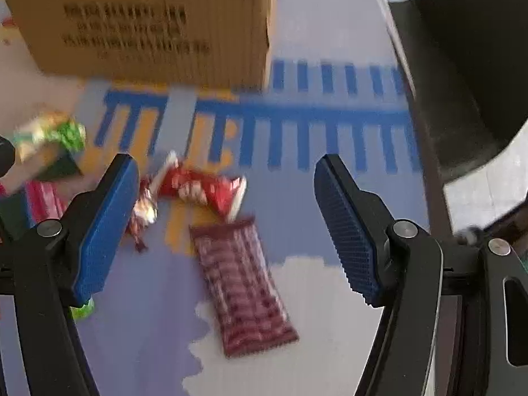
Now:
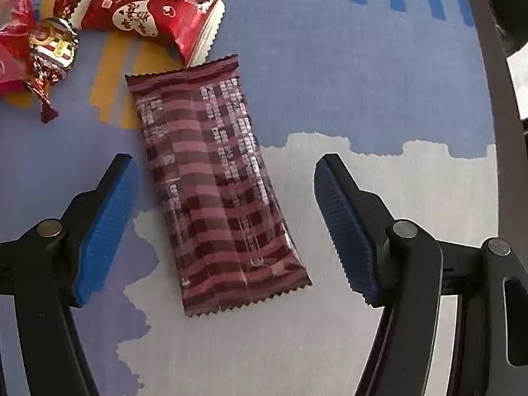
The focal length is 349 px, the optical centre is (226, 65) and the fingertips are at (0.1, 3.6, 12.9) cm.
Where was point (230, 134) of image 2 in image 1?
[251, 259]
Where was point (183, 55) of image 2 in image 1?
[222, 215]
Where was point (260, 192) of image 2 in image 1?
[269, 290]
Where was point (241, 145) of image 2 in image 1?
[257, 265]
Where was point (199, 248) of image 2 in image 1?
[234, 320]
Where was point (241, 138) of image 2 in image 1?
[257, 261]
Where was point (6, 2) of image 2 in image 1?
[97, 170]
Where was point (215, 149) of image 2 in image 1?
[242, 267]
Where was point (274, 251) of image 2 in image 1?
[277, 321]
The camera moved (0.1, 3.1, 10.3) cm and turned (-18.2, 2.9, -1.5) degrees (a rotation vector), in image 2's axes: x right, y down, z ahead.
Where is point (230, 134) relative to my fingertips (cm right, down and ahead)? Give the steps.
Match in image 1: (251, 259)
Lens distortion: too large to triangulate
Depth by eye ~ 12.7 cm
Right of the camera = (x - centre x) * depth / focal length = (230 - 226) * 12.7 / 349 = 0.1 cm
Down from the camera = (y - centre y) * depth / focal length = (134 - 65) * 12.7 / 349 = 2.5 cm
Offset = (right, down, depth) - fingertips = (0.1, 2.5, 12.7) - (0.1, 3.6, 12.9) = (0.0, -1.1, -0.2) cm
Would closing now pinch that exact spot? maybe
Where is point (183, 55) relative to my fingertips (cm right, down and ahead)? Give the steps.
Match in image 1: (222, 215)
Lens distortion: too large to triangulate
Depth by eye ~ 13.9 cm
Right of the camera = (x - centre x) * depth / focal length = (183 - 226) * 13.9 / 349 = -1.7 cm
Down from the camera = (y - centre y) * depth / focal length = (55 - 65) * 13.9 / 349 = -0.4 cm
Offset = (right, down, depth) - fingertips = (-1.7, -0.4, 13.9) - (0.1, 3.6, 12.9) = (-1.8, -4.0, 1.0) cm
Would closing now pinch that exact spot? no
